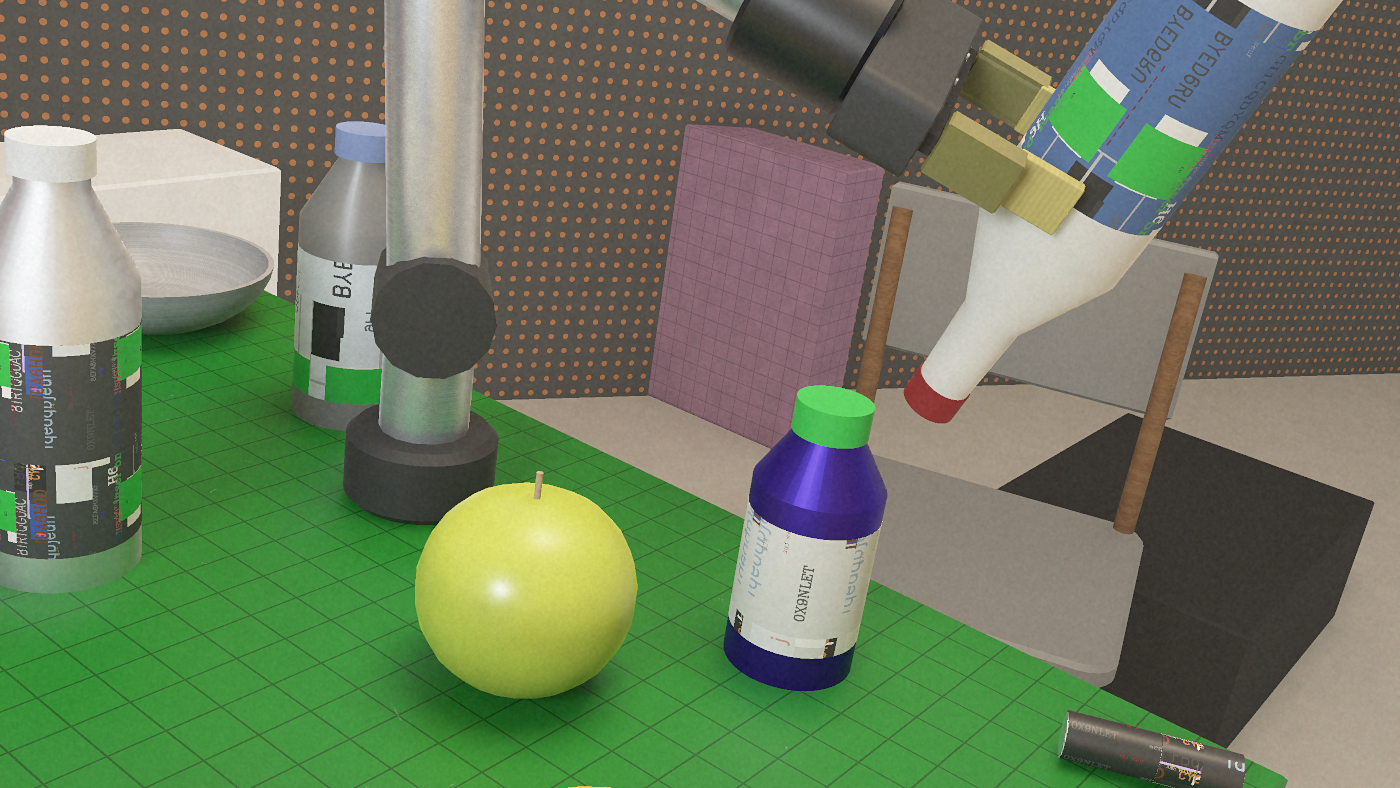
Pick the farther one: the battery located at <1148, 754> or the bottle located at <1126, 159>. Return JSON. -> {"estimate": "bottle"}
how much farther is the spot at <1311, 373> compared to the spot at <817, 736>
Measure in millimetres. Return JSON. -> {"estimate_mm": 3709}
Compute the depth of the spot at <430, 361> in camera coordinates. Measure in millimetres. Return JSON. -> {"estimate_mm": 607}
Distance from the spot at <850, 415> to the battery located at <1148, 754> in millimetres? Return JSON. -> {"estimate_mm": 166}
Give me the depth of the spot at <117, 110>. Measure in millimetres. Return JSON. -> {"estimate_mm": 2625}
